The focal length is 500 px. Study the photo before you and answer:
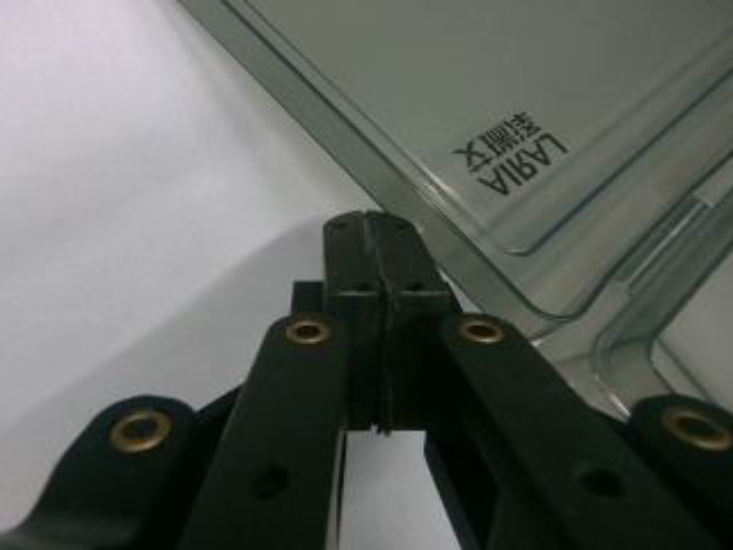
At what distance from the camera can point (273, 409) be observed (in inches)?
2.41

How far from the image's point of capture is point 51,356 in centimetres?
8.6

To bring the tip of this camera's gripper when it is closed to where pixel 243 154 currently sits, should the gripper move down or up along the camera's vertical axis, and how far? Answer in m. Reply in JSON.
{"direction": "up", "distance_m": 0.023}

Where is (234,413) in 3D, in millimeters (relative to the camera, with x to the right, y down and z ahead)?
(-16, 17, 60)

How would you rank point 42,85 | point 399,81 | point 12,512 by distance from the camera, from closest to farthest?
point 12,512, point 42,85, point 399,81

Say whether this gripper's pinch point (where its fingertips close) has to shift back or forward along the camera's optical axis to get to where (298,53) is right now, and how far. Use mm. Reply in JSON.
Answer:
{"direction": "forward", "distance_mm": 19}

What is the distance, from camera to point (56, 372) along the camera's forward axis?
0.282 ft

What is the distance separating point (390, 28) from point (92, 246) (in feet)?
0.328

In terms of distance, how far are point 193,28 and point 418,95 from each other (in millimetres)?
60

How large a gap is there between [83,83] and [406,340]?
0.296ft

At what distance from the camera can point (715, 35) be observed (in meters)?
0.198

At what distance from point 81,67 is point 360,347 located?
8.9 centimetres

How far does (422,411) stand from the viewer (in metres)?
0.088

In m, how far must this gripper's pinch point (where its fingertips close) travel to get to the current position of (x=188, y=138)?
0.045

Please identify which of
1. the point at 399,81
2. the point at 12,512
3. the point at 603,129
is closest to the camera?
the point at 12,512

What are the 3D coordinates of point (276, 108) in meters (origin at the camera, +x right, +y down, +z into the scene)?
(-0.022, -0.041, 0.120)

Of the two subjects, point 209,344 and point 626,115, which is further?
point 626,115

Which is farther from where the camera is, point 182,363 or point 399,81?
point 399,81

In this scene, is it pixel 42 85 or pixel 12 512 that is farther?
pixel 42 85

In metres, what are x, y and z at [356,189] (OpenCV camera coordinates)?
(-0.002, -0.019, 0.112)

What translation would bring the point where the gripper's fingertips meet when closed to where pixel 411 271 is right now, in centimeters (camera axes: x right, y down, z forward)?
(1.1, 0.4, -1.8)

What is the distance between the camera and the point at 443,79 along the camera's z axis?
0.465 feet

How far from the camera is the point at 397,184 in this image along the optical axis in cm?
11.3

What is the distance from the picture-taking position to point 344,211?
0.358 feet

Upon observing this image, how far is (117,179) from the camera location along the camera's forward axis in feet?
0.332

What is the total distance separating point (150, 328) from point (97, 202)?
2.9cm
